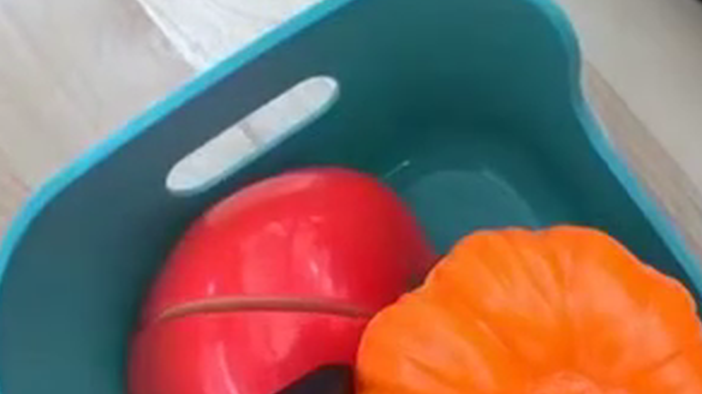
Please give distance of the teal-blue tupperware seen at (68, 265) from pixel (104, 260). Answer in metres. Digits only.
0.007

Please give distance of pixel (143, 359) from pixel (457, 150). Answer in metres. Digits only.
0.078

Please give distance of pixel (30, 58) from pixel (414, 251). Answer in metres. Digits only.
0.121

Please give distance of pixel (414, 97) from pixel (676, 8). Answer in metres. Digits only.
0.072

